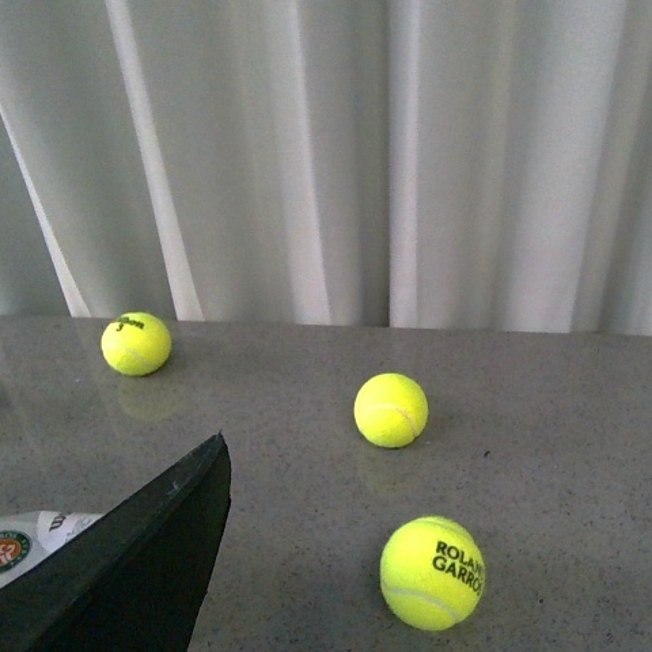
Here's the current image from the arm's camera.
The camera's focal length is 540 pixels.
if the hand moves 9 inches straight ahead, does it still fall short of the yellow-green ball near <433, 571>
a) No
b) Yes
a
